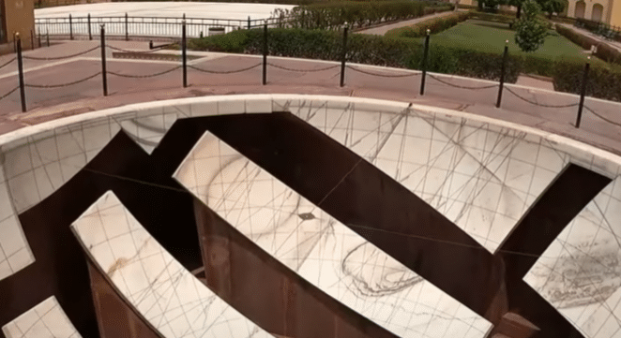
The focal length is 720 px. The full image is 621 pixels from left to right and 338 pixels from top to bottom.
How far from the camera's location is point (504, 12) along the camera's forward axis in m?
44.7

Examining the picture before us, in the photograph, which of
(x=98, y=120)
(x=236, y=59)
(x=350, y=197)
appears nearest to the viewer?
(x=98, y=120)

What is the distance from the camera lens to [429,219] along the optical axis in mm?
11129

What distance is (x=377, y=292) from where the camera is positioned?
1073cm

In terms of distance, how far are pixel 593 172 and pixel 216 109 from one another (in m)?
5.53

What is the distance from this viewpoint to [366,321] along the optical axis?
10.5 m

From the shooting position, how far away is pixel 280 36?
17.0 metres

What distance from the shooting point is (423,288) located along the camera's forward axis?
10658mm

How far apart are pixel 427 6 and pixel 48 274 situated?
33627 mm

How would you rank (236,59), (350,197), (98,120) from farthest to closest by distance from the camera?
(236,59)
(350,197)
(98,120)

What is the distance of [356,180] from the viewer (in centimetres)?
1157

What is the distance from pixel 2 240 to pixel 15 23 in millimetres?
8968

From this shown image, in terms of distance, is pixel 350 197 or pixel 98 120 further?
pixel 350 197

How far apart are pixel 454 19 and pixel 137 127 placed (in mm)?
26672

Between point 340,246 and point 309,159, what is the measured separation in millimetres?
1596

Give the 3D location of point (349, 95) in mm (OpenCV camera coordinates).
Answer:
(636, -1185, 11665)

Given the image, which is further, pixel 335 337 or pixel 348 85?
pixel 348 85

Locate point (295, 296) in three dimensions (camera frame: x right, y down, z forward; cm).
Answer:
(-23, 194, 1091)

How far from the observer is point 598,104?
40.7 feet

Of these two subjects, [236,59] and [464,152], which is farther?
[236,59]

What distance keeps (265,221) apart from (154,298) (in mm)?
2001

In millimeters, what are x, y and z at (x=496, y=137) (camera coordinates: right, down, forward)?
(2730, -468, 10396)

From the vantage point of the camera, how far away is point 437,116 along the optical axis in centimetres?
1084
